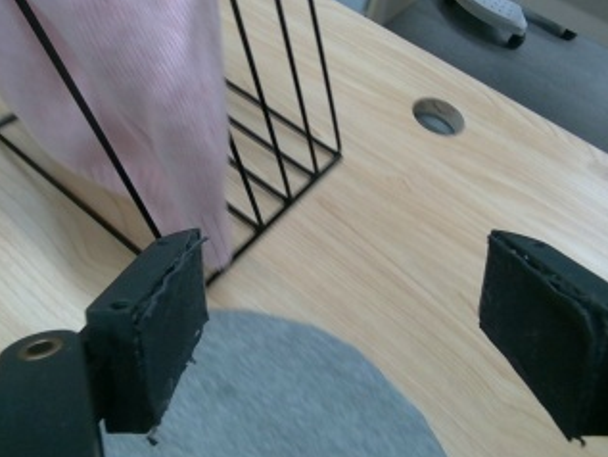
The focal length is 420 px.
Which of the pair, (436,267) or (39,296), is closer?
(39,296)

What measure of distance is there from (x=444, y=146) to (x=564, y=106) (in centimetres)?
142.4

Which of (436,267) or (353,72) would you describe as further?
(353,72)

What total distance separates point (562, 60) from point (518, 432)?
1.853m

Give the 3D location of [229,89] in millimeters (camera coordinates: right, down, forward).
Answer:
(-62, -116, 347)

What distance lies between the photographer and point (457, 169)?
34.0 centimetres

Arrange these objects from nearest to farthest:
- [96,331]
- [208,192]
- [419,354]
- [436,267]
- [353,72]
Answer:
[96,331], [208,192], [419,354], [436,267], [353,72]

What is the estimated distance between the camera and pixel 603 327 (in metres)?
0.064

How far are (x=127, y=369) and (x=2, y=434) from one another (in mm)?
20

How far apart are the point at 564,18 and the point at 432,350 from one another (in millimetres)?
1253

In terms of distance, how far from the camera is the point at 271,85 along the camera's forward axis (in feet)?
1.176

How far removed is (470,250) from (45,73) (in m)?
0.272

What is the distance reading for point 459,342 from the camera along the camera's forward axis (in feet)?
0.839

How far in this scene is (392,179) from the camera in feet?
1.057

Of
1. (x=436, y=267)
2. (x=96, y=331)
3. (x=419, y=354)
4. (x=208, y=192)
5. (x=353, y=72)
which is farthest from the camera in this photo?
(x=353, y=72)

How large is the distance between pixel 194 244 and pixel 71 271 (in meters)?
0.183

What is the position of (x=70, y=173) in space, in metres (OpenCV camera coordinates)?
(-0.154, -0.036, 0.274)

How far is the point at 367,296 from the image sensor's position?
10.33 inches

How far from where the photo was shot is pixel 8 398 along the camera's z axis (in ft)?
0.174

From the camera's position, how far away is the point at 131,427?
0.069 m

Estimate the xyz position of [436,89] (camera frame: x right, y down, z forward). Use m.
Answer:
(0.127, -0.134, 0.398)

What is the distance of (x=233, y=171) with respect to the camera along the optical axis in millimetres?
299

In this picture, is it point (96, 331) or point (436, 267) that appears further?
point (436, 267)
